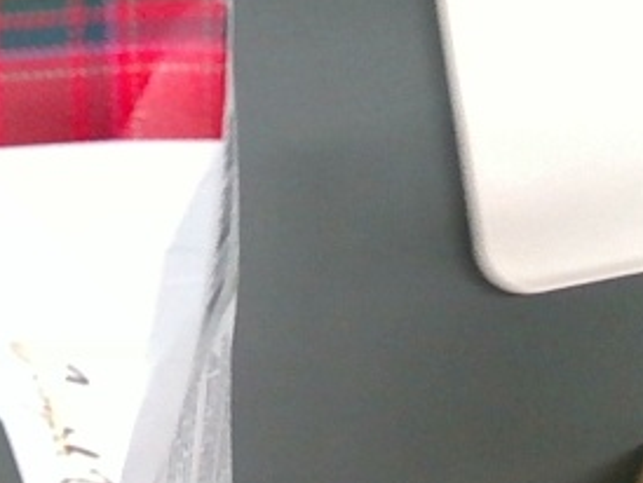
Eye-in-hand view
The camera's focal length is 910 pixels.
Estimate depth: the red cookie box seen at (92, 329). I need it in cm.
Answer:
11.6 cm
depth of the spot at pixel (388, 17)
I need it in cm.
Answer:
56.2 cm
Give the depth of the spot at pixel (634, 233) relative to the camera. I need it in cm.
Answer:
60.1 cm
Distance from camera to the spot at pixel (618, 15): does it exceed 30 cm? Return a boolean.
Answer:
true
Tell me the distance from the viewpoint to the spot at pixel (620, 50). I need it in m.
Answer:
0.579 m
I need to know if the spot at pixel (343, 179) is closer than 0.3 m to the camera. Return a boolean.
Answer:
false
